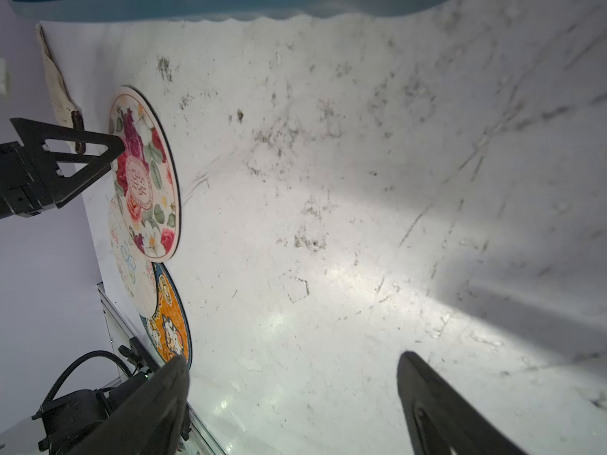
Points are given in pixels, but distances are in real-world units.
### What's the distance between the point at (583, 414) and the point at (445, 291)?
About 54 mm

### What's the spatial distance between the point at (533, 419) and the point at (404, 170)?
About 104 mm

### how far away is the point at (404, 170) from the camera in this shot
About 111 mm

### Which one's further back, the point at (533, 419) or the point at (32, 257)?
The point at (32, 257)

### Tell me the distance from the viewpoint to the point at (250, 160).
About 166 mm

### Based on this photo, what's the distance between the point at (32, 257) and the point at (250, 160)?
About 620 mm

